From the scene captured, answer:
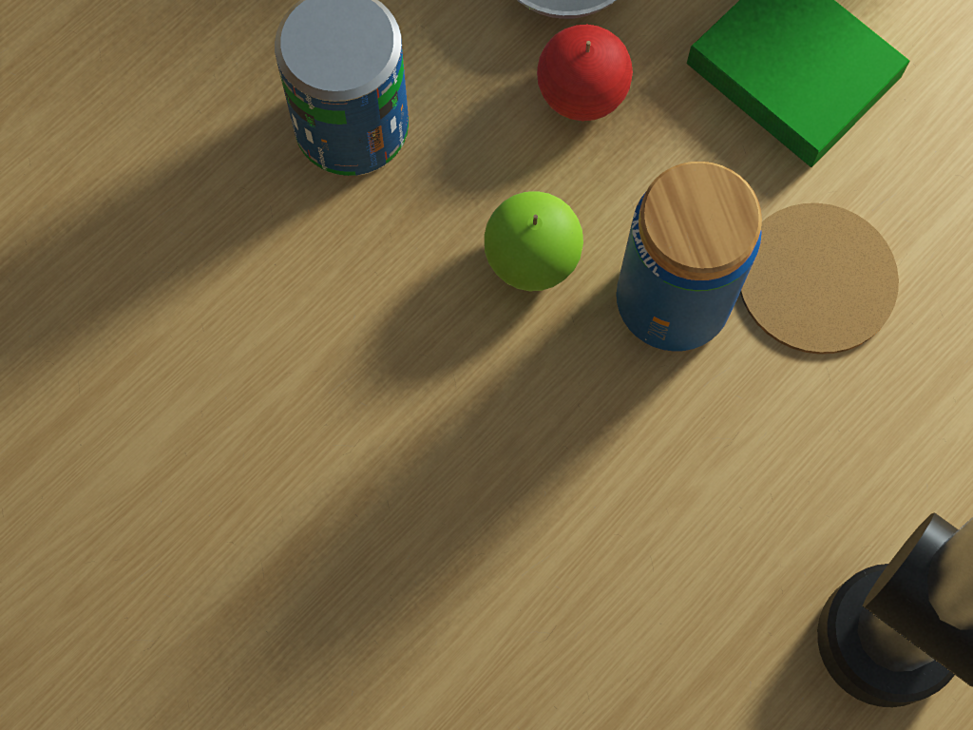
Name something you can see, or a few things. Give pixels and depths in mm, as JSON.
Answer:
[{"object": "jar", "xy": [688, 255], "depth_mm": 845}, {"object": "box", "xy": [798, 68], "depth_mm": 1001}]

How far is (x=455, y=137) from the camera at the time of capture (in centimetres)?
101.1

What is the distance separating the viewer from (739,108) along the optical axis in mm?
1018

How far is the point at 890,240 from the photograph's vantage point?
0.990 m

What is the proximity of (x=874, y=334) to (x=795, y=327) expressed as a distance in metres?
0.049

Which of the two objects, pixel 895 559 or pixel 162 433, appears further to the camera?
pixel 162 433

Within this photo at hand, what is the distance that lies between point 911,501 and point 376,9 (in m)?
0.432

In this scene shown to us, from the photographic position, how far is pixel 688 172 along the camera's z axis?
86.0 centimetres

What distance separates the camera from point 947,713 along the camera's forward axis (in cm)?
89.9

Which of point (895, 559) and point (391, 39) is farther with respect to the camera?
point (391, 39)

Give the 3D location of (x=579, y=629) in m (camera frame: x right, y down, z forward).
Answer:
(0.054, 0.155, 0.913)

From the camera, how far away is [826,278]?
3.207 feet

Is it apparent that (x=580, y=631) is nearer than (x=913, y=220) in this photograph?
Yes

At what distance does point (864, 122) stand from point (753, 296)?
0.146 metres

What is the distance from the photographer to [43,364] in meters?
0.962

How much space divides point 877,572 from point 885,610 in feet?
0.407

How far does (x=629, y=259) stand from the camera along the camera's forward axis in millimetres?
894

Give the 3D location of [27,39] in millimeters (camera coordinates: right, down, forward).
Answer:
(-303, -215, 1032)
